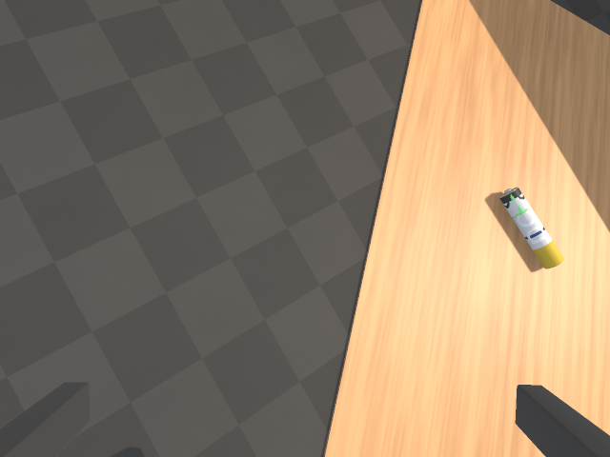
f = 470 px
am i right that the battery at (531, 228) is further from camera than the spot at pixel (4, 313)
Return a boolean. true
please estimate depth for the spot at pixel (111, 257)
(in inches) 6.9in
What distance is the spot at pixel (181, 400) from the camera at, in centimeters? 17.2cm
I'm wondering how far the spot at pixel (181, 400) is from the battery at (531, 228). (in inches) 7.3in
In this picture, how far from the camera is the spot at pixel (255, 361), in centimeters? 18.5cm
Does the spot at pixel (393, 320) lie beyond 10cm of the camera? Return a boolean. true
